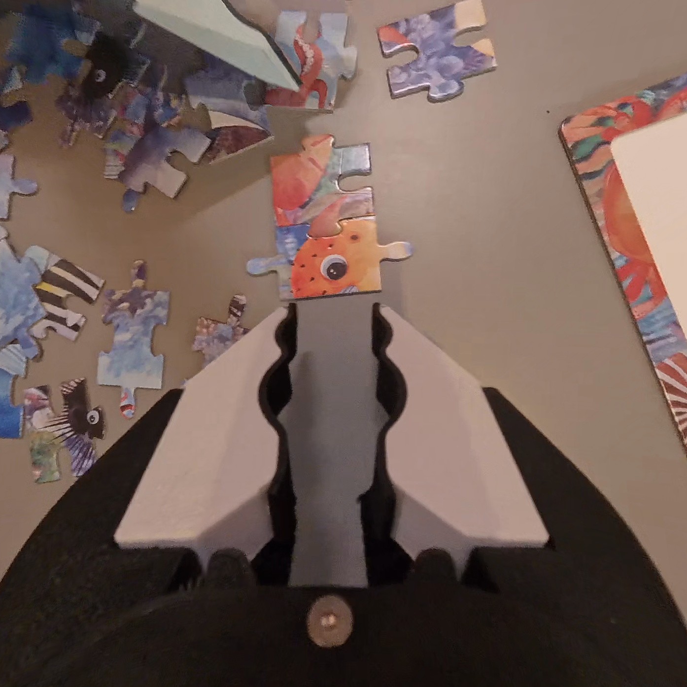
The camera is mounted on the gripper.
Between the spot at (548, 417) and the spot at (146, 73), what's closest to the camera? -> spot at (548, 417)
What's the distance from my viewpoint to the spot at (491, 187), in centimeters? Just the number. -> 17.5
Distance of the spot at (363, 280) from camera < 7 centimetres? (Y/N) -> N.
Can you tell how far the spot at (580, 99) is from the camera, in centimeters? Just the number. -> 17.3
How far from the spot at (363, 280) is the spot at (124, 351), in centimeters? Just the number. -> 12.1
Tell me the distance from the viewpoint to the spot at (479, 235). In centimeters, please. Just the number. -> 17.5
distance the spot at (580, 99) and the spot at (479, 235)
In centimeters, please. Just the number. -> 7.1
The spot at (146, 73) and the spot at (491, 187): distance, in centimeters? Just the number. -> 17.9
